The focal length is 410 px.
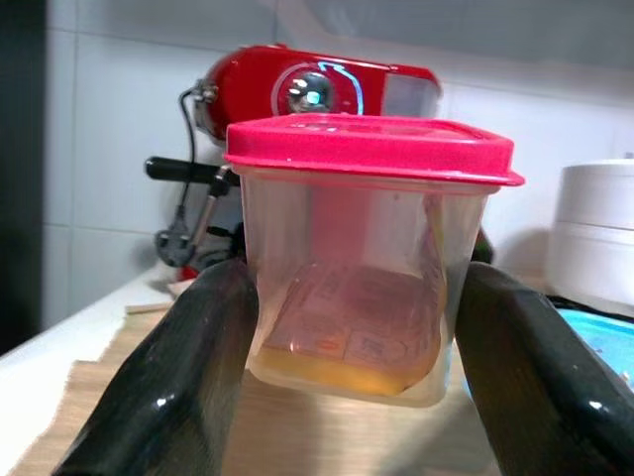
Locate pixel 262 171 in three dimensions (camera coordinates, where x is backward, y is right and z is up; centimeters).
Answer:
(-8.3, -1.2, 1.4)

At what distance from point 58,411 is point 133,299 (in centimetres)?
20.7

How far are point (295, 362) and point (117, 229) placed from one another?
1.797 ft

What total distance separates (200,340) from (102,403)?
0.016 m

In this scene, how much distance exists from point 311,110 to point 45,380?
0.297 meters

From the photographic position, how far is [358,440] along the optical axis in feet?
0.708

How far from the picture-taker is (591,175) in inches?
18.02

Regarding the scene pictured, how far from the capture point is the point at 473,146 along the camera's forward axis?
0.072 m

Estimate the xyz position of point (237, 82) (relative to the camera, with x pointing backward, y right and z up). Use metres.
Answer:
(-0.380, -0.078, 0.145)

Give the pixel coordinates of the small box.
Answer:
(367, 259)

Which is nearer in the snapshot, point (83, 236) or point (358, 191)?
point (358, 191)

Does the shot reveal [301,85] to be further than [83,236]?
No

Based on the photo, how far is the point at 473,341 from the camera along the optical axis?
0.293 ft

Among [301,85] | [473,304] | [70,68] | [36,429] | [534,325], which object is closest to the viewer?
[534,325]

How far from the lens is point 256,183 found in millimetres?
86

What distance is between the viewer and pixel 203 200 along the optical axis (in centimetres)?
44.6

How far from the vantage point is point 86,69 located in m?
0.537

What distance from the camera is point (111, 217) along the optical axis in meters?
0.570
